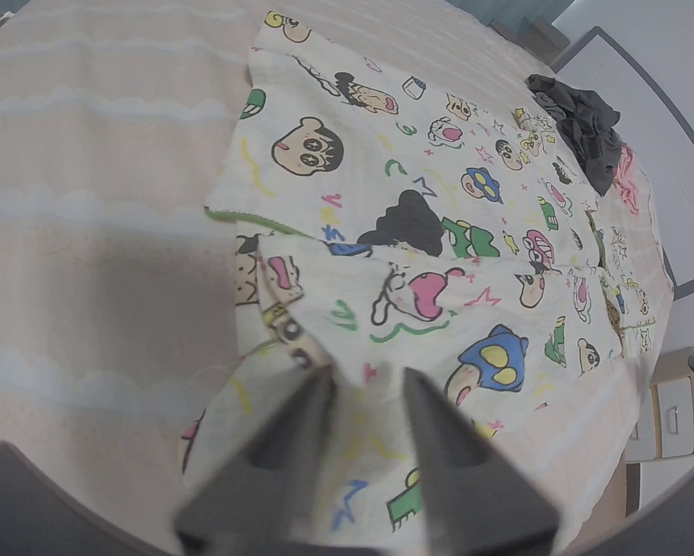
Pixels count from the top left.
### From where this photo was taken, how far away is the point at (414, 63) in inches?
Relative to the camera, the point at (414, 63) sits at a depth of 10.5 in.

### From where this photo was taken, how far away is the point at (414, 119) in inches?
Relative to the camera, the point at (414, 119) sits at a depth of 8.2 in.

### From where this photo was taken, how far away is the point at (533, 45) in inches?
Relative to the camera, the point at (533, 45) sits at a depth of 40.1 in.

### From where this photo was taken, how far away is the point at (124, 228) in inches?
Relative to the camera, the point at (124, 228) sits at a depth of 3.9 in.

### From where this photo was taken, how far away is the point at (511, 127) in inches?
Relative to the camera, the point at (511, 127) sits at a depth of 11.5 in.

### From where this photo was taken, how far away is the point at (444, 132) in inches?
Relative to the camera, the point at (444, 132) sits at a depth of 8.5 in.

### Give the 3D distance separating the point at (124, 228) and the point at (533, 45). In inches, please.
Measured point to point, the point at (124, 228) and the point at (533, 45) are 83.5 in apart.

